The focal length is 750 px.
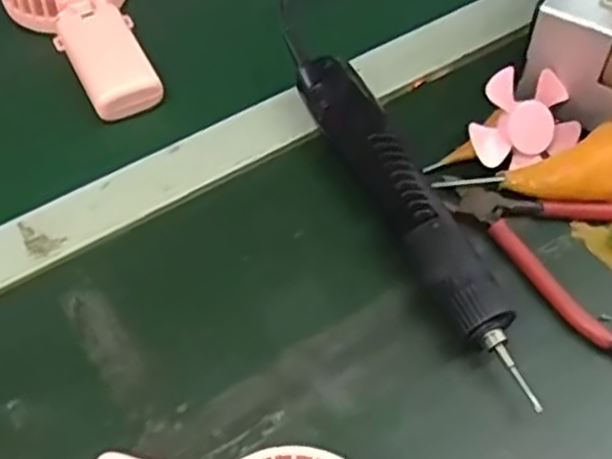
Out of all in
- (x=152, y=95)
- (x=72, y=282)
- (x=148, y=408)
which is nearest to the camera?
(x=148, y=408)

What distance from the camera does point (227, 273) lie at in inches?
16.68

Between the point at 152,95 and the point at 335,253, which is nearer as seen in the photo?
the point at 335,253

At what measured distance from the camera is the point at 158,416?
1.220 ft

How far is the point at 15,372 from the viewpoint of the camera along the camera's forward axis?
1.252 feet

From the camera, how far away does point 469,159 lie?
0.45 m

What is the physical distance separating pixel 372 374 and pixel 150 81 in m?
0.24

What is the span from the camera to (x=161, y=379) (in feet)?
1.26

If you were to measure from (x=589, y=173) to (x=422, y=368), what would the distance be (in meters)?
0.15

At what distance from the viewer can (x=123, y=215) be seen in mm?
441

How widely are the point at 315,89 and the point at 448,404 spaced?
7.83 inches

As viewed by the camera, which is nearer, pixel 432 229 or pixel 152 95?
pixel 432 229

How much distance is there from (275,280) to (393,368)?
0.273 feet

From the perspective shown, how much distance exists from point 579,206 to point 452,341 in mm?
118

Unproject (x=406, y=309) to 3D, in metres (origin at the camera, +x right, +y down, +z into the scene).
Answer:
(0.053, 0.042, 0.395)

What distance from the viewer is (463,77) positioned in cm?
50.2

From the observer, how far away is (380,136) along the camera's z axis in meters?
0.42

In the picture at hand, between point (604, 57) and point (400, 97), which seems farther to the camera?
point (400, 97)

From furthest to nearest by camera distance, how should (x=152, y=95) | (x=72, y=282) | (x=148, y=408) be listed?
(x=152, y=95) > (x=72, y=282) > (x=148, y=408)

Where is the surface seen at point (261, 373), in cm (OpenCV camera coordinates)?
(-2.3, 7.4, 38.9)

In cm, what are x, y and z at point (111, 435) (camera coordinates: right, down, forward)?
(-9.3, 9.9, 36.4)

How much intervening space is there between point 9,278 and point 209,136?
0.469 feet

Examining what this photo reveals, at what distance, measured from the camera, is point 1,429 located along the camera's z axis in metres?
0.36
